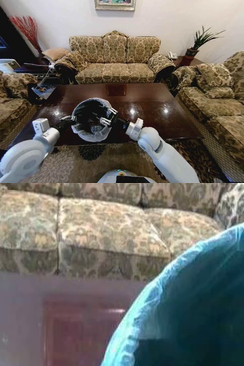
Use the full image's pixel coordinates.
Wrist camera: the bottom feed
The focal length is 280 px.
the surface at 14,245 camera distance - 125.7 centimeters
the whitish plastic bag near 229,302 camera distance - 30.6 centimeters
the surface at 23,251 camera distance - 126.7 centimeters
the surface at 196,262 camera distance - 25.4 centimeters
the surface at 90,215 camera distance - 157.4 centimeters
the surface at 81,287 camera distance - 91.5 centimeters
